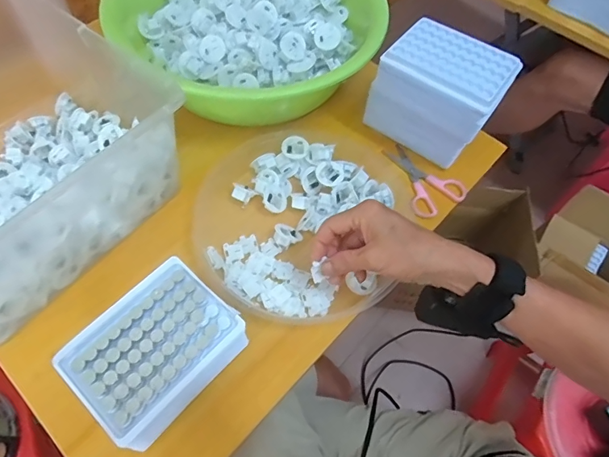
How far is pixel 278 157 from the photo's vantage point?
0.50m

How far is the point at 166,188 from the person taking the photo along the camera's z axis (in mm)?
468

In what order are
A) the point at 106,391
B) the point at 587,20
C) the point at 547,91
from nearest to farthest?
the point at 106,391
the point at 587,20
the point at 547,91

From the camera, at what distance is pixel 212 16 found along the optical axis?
21.01 inches

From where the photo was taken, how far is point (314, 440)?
0.44 m

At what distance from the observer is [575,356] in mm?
329

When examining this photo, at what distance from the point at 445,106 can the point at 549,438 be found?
1.623 ft

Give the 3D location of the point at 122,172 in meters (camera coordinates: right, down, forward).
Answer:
(-0.180, -0.055, 0.412)

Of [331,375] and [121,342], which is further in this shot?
[331,375]

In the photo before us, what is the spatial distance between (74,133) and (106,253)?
148 mm

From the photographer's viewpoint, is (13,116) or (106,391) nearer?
(106,391)

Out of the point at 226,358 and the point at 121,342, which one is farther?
the point at 226,358

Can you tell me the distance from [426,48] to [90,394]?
0.46 metres

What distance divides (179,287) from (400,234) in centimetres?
20.1

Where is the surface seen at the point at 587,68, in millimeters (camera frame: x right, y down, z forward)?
(488, -276, 719)

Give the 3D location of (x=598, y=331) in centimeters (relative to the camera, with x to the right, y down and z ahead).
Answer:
(22.6, 7.9, 32.0)

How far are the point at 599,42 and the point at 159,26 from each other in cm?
67.5

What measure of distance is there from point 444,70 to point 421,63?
0.97 inches

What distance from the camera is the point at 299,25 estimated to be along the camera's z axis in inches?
21.49

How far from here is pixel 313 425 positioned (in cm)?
45.8

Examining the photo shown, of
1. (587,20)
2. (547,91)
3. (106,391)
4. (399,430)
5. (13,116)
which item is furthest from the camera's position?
(547,91)

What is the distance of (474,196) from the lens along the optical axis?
34.88 inches

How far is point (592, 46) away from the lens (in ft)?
2.24
